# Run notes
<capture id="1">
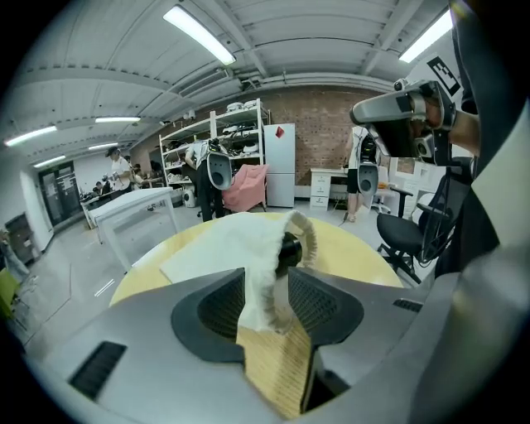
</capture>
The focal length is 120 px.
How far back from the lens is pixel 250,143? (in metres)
2.35m.

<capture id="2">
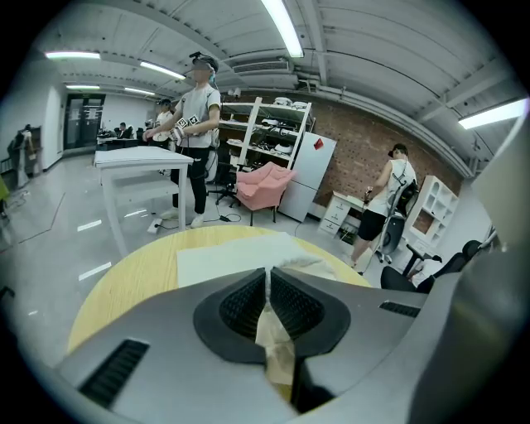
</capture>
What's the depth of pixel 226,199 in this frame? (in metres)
2.31m.

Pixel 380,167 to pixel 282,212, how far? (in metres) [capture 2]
2.31m.

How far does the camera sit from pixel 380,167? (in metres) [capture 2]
2.00m.

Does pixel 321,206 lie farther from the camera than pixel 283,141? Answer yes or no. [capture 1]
Yes.

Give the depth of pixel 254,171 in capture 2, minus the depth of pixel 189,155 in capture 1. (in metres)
0.62m.

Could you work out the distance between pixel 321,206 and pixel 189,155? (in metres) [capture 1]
2.45m.

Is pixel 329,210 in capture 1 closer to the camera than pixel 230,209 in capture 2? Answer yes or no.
No.

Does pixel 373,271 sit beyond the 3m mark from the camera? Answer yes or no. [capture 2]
No.

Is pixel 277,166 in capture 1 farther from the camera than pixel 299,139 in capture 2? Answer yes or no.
Yes.

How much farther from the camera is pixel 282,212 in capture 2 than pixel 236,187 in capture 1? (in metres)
0.33m.

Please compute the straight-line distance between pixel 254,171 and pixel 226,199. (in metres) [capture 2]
0.75m.

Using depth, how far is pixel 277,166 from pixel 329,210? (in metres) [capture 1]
1.37m.

